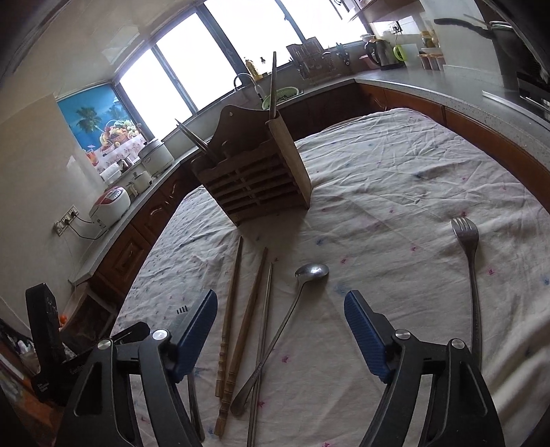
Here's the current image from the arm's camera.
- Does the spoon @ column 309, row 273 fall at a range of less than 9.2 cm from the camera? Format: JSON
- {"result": false}
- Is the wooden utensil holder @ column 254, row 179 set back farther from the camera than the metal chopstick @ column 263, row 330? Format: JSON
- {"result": true}
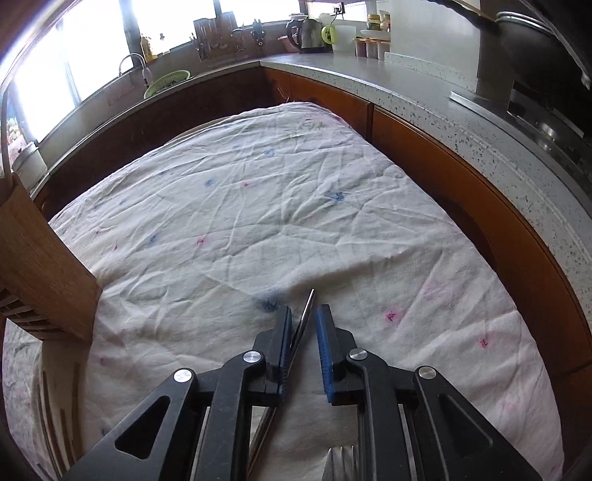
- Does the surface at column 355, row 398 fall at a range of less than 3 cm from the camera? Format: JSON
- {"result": false}
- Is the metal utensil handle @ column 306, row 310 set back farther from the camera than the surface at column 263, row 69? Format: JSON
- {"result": false}
